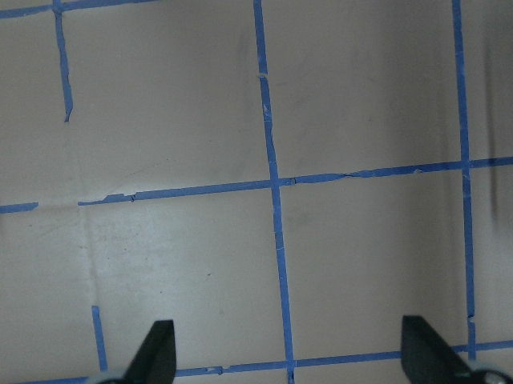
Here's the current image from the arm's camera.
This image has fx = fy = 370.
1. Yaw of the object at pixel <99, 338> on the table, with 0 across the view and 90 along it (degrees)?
84°
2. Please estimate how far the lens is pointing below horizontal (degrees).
85°
